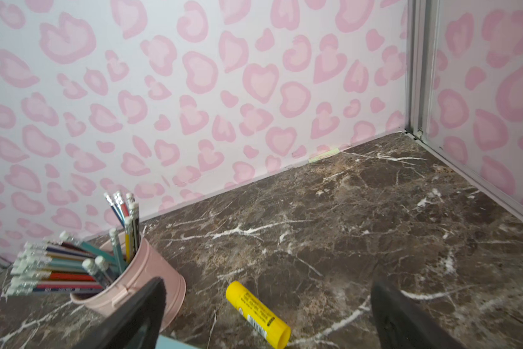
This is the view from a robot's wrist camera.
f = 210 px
fingertip approach distance the yellow glue stick @ x=271, y=327: 7.9 centimeters
distance camera to the pink pencil cup @ x=149, y=265: 29.1 centimeters
sideways alignment to the pink pencil cup @ x=149, y=265: left by 16.1 centimeters
the yellow glue stick @ x=271, y=327 side-to-side offset relative to the gripper: right by 0.5 centimeters
the yellow glue stick @ x=271, y=327 vertical displacement from gripper boresight, wrist camera: down by 17.3 centimeters
